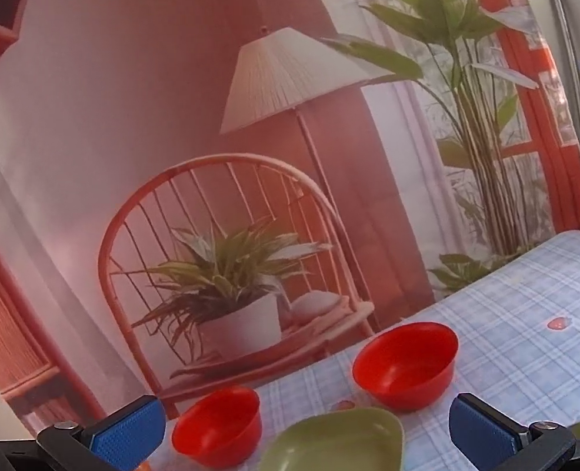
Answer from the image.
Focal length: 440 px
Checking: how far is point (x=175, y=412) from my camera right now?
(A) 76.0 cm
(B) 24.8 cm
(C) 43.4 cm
(A)
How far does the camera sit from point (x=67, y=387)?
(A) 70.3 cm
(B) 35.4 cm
(A)
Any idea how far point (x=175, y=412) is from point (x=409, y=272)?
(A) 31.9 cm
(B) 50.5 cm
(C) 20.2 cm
(B)
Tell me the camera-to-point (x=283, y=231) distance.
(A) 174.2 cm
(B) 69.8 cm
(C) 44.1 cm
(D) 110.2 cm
(B)
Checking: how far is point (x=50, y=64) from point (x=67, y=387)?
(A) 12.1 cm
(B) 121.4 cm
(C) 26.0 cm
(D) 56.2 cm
(D)
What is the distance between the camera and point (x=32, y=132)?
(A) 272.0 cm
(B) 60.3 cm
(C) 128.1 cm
(B)
